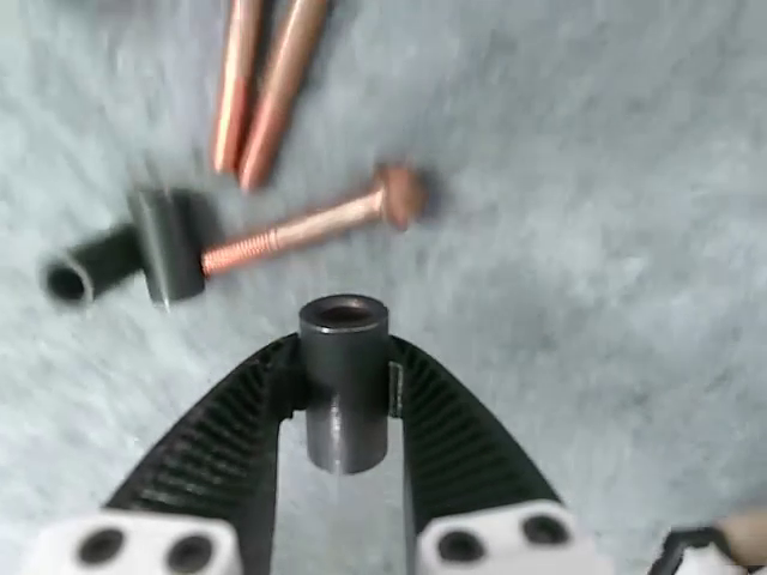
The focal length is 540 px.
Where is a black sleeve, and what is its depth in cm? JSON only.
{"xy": [345, 385], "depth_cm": 12.2}
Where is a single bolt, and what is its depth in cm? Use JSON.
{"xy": [310, 224], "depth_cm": 15.7}
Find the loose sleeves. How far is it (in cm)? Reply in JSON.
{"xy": [163, 247], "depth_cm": 15.9}
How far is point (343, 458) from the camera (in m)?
0.129
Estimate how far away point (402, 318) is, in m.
0.173
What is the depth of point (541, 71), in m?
0.141
